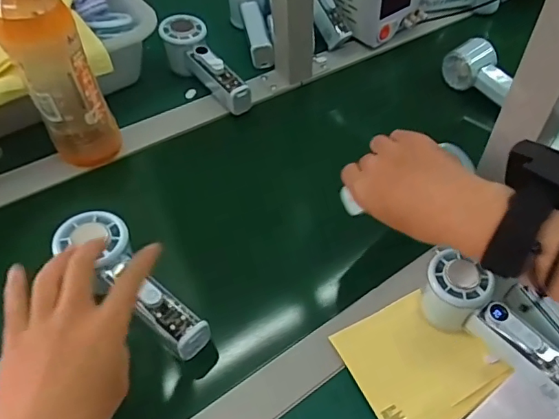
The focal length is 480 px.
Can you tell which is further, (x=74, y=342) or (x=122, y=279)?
(x=122, y=279)

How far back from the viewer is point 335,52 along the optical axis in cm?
69.2

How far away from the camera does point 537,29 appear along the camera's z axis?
0.987ft

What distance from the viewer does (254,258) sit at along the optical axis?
113.0 centimetres

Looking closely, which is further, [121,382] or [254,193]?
[254,193]

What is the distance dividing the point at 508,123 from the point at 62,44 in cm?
39.3

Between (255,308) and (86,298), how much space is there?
82.5 cm

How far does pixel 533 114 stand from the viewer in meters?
0.33

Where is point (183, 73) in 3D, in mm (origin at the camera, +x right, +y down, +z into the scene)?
(-121, -179, 663)

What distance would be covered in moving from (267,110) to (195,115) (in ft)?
1.23

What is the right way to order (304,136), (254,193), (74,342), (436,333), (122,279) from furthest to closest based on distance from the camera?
(254,193) → (304,136) → (436,333) → (122,279) → (74,342)

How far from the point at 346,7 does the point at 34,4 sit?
16.13 inches

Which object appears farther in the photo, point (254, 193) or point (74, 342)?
point (254, 193)

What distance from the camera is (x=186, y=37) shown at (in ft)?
2.06

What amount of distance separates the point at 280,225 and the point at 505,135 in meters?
0.74

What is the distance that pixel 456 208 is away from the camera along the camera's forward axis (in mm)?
310

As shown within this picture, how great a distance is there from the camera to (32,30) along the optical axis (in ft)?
1.47

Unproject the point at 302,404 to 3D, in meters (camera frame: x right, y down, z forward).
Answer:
(0.022, 0.167, 0.412)

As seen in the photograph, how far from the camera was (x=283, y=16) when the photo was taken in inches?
22.88

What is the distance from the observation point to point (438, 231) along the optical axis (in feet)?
1.05

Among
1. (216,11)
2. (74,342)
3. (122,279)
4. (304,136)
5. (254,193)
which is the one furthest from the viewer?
(254,193)

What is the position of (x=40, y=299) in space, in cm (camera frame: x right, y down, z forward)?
(-15.5, 6.0, 35.0)

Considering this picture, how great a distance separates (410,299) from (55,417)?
0.939 ft
